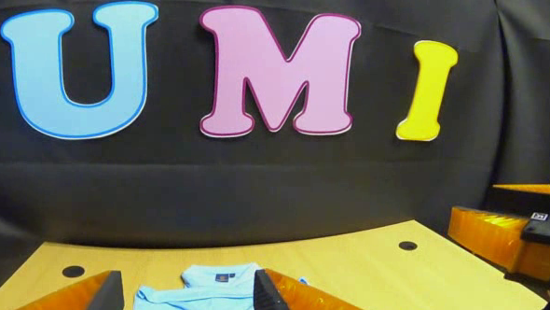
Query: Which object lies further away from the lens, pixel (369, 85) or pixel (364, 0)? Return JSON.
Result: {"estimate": "pixel (369, 85)"}
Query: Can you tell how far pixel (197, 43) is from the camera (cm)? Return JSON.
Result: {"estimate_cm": 50.2}
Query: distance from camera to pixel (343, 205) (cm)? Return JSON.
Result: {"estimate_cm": 74.5}
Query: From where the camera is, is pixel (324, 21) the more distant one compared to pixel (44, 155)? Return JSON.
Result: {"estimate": true}
